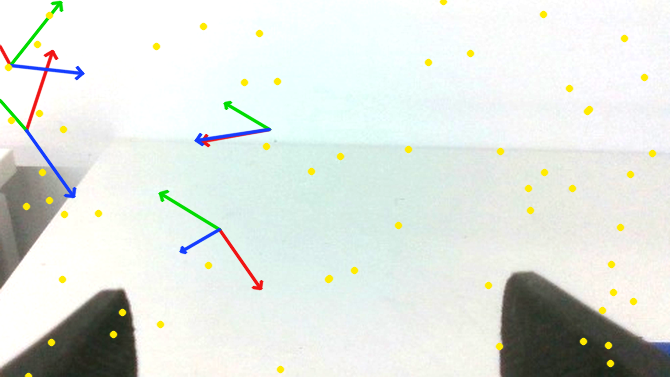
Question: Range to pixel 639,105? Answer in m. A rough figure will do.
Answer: 0.65 meters.

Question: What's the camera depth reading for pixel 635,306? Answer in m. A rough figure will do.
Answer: 0.44 meters.

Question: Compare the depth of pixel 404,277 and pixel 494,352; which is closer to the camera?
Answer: Pixel 494,352.

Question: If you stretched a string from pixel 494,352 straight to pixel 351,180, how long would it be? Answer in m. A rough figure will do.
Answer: 0.25 meters.

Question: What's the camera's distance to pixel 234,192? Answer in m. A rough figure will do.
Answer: 0.56 meters.

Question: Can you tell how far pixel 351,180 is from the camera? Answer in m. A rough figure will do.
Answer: 0.59 meters.

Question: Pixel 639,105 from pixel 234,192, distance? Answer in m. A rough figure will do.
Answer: 0.43 meters.

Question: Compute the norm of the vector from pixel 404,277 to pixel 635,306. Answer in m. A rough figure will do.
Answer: 0.16 meters.

